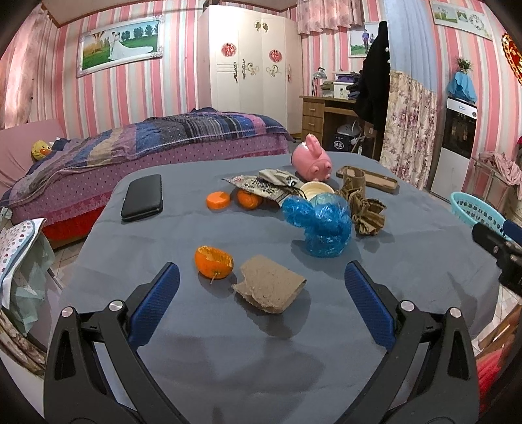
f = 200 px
For this photo, is the grey-blue table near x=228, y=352 or the pink pig toy closer to the camera? Answer: The grey-blue table, I think.
Please tell me whether the crumpled blue plastic bag or the flattened cardboard tube is farther from the camera. Answer: The crumpled blue plastic bag is the more distant one.
How broad is the half orange peel? Give it in inches. Answer: I'd estimate 1.7 inches.
Tell me: the bed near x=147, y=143 or the black phone, which is nearer the camera? Answer: It's the black phone.
